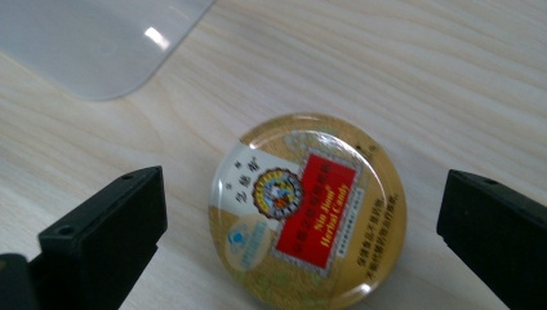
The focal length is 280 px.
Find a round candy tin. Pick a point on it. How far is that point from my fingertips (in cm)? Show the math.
Where the fingertips would meet: at (295, 171), depth ~ 11.2 cm
Round candy tin: at (308, 208), depth ~ 9.8 cm
Forward = object depth - fingertip depth = 9.8 - 11.2 = -1.4 cm
Right of the fingertips ~ 0.4 cm
Down from the fingertips ~ 1.2 cm
Distance = sqrt(forward**2 + right**2 + down**2) = sqrt((-1.4)**2 + 0.4**2 + 1.2**2) = 1.9 cm
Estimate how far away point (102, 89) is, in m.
0.132
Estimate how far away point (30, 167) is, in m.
0.123
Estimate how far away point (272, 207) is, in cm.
9.8
